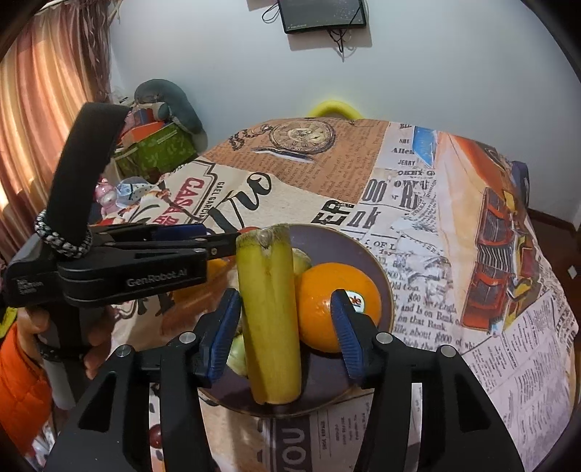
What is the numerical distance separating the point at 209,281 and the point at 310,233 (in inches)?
4.60

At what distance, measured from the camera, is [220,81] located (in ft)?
3.502

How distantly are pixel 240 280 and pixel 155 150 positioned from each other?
141.0cm

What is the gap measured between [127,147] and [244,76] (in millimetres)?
842

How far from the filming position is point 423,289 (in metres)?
0.170

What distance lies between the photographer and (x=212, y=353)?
68mm

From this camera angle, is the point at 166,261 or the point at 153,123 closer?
the point at 166,261

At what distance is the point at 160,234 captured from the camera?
0.570ft

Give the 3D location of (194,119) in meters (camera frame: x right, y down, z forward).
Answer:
(-0.582, -0.787, 1.230)

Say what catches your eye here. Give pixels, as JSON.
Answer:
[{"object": "orange sleeve", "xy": [22, 385]}]

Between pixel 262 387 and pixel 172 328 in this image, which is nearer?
pixel 262 387

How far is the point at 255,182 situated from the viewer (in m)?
0.341

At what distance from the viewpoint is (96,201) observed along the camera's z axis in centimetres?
69.2

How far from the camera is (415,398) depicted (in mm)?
113

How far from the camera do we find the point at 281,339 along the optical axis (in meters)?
0.115

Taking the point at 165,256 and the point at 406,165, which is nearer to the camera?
the point at 165,256

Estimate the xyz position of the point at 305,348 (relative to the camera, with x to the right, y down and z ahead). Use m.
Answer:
(0.017, 0.083, 0.159)

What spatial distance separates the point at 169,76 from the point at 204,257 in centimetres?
168.1
